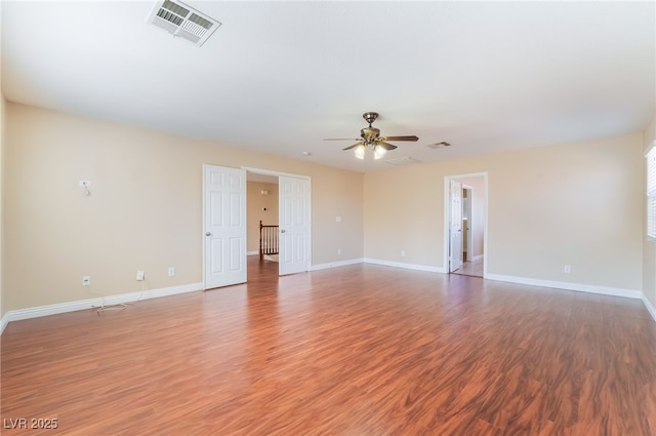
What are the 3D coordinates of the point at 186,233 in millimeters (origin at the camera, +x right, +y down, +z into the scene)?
(-2434, 264, 4789)

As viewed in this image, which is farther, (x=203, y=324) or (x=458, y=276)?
(x=458, y=276)

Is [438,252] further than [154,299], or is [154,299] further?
[438,252]

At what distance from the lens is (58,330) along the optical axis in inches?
123

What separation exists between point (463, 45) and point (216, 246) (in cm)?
463

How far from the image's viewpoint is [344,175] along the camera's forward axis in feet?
25.1

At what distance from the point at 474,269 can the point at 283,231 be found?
478 cm

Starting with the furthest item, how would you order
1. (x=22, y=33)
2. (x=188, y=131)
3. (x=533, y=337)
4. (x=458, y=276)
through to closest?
(x=458, y=276) → (x=188, y=131) → (x=533, y=337) → (x=22, y=33)

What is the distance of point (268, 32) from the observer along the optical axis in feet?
6.81

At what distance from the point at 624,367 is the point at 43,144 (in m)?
6.69

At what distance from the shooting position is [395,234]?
7492mm

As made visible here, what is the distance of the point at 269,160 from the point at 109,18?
3983 millimetres

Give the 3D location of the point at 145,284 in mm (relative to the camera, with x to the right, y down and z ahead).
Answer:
(-2858, 1041, 4363)

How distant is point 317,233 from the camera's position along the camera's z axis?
695cm

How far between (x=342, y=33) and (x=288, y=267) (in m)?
5.04

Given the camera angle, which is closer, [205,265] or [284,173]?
[205,265]

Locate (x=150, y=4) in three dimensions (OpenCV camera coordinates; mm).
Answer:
(-1172, -1405, 1841)

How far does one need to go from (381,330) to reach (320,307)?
3.62 ft

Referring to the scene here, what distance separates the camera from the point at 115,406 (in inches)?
74.4

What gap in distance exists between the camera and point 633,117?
3688 mm

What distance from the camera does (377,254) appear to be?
26.0 ft

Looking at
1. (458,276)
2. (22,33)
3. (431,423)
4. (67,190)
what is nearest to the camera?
(431,423)

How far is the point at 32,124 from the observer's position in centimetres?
351
